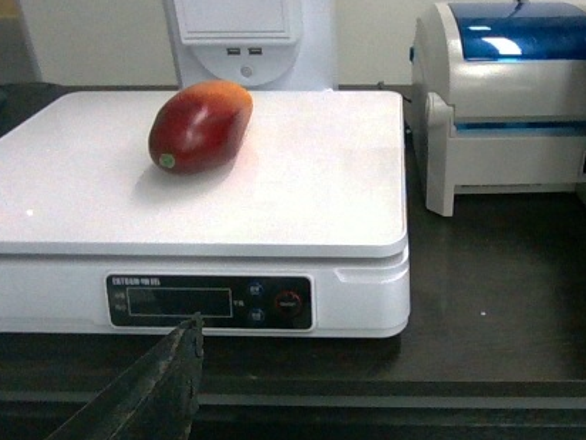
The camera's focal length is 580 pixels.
Where in the image can you see a white-and-blue label printer?
=> [522, 101]
Please report the distance between the lens and the mango.
=> Roughly 0.404 metres
